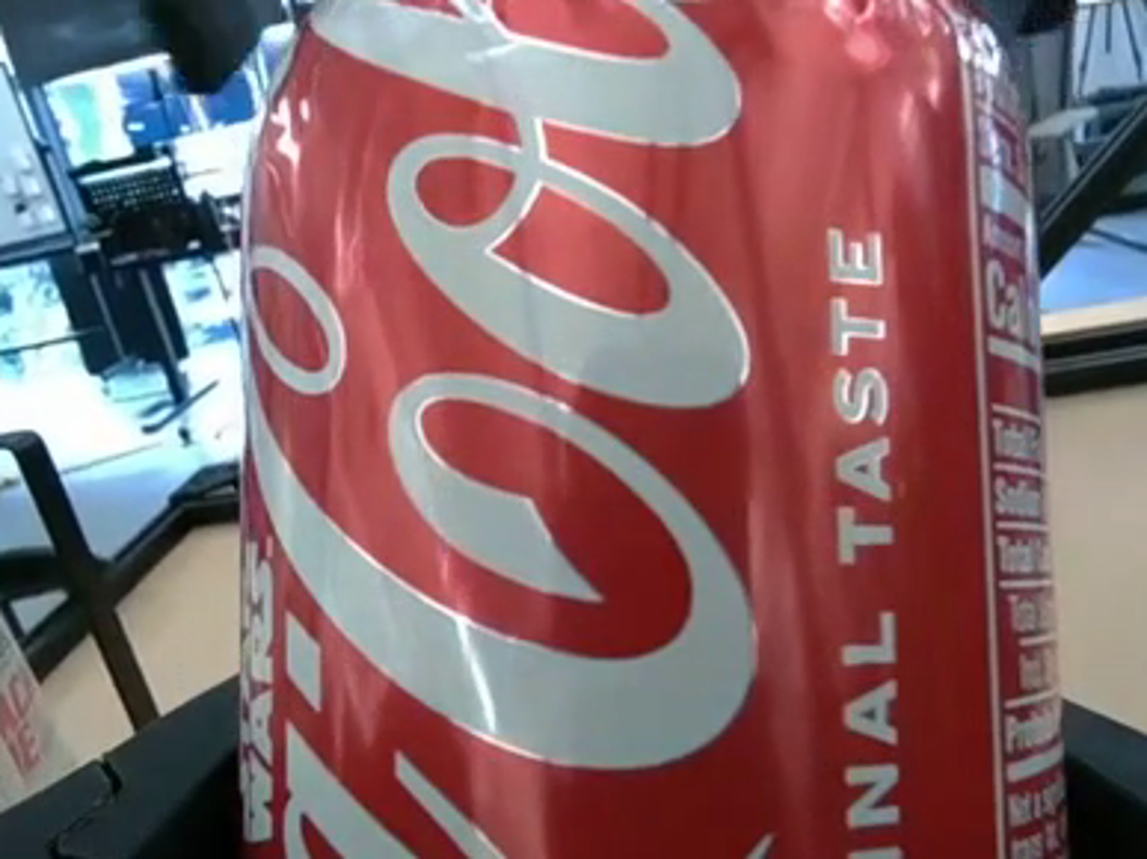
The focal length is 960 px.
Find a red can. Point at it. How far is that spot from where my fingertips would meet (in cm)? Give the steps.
Where the fingertips would meet: pixel (616, 685), depth ≈ 11.0 cm
Red can: pixel (653, 786), depth ≈ 6.0 cm
Ahead = object depth − fingertip depth = 6.0 − 11.0 = -5.0 cm
Right of the fingertips ≈ -0.2 cm
Down from the fingertips ≈ -0.2 cm
Distance = √(ahead² + right² + down²) = √((-5.0)² + (-0.2)² + (-0.2)²) = 5.0 cm
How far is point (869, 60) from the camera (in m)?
0.066
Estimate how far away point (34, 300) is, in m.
3.536
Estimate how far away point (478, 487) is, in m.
0.062
